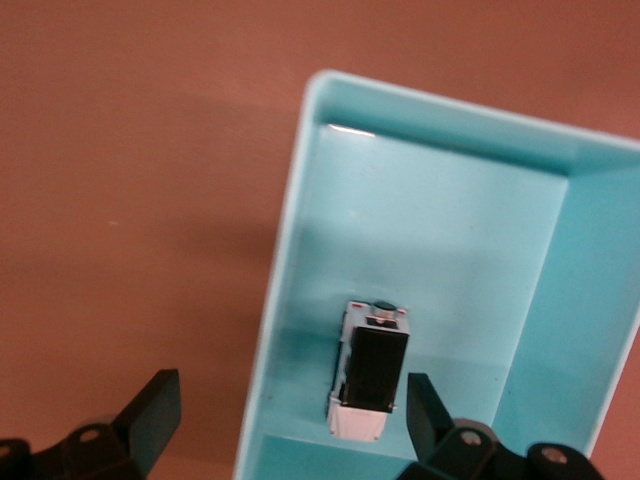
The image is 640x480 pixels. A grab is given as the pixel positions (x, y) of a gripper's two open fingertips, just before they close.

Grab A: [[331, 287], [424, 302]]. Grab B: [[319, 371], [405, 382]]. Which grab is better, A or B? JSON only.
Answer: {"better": "B", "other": "misses"}

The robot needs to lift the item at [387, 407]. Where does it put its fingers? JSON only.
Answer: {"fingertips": [[326, 363], [401, 377]]}

